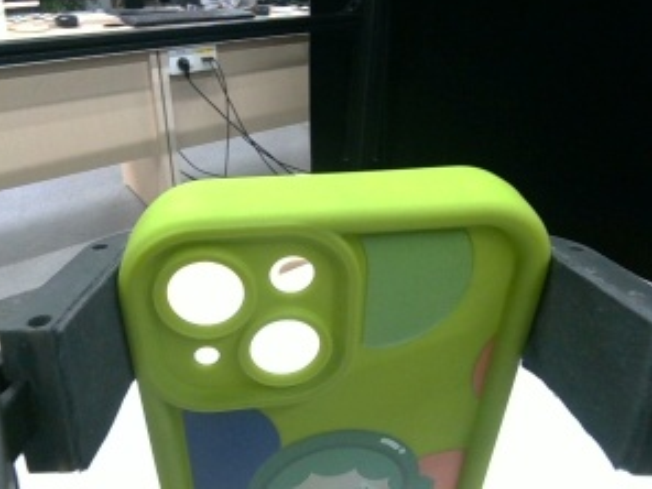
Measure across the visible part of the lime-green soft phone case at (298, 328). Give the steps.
Physical size ≈ 7.5 cm
Opposite edges: (126, 328), (527, 328)
Size in the image = 527 - 126 = 401 px
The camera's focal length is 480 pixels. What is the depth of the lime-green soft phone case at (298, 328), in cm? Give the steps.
Distance = focal length · physical size / size in the image = 480 · 7.5 / 401 = 9.0 cm
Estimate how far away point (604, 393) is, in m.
0.076
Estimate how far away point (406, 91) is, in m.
1.365
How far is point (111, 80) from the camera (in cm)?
148.3
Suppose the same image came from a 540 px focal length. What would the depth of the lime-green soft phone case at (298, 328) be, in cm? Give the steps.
Distance = focal length · physical size / size in the image = 540 · 7.5 / 401 = 10.1 cm
